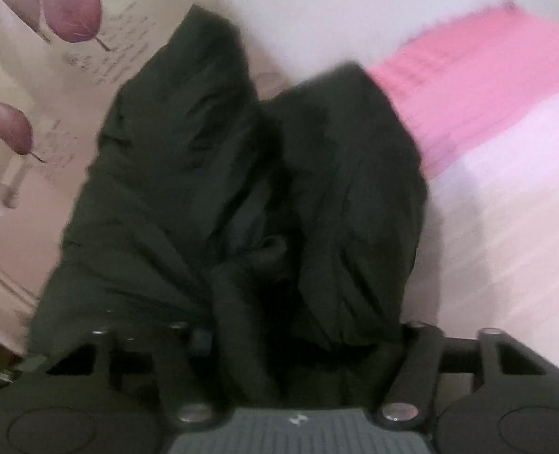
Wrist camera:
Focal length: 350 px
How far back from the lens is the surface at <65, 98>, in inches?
20.0
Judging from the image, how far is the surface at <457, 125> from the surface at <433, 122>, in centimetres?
2.6
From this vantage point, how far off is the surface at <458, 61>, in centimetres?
28.5
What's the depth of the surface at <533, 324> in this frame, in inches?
4.0
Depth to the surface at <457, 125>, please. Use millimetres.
220
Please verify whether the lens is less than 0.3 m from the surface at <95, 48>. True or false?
False
